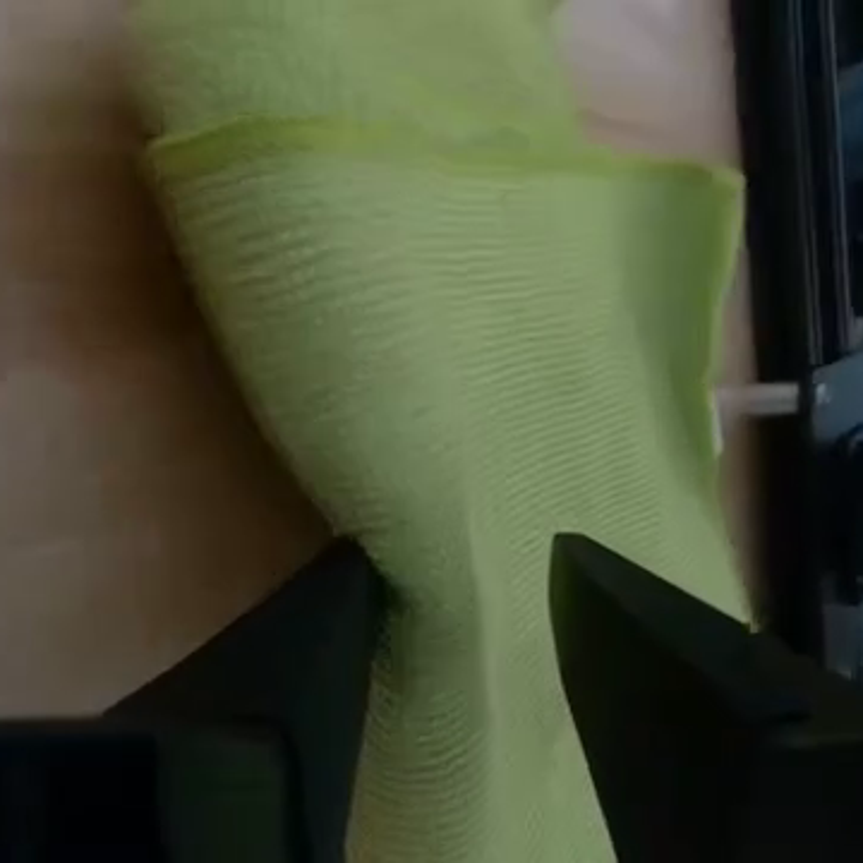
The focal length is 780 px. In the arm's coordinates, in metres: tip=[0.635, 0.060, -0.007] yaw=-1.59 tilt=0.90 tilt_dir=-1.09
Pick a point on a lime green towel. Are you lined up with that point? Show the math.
Lime green towel: pixel (463, 576)
Spot straight below the gripper: (456, 573)
Error right in the image ≈ 0.002 m
Error up in the image ≈ 0.000 m
Image right, in the arm's axes = (cos(yaw), sin(yaw)) = (cos(-1.59), sin(-1.59)) = (-0.019, -1.000)
Image up, in the arm's axes = (-sin(yaw), cos(yaw)) = (1.000, -0.019)
Move = error right × image right + error up × image up = 0.002 × (-0.019, -1.000) + 0.000 × (1.000, -0.019) = (0.000, -0.002) m
Goal = tip + move = (0.635, 0.060) + (0.000, -0.002) = (0.635, 0.058) m
Length of the move = √(0.000² + (-0.002)²) = 0.002 m
Lined up (within 0.02 m)? 0.002 < 0.02, so yes
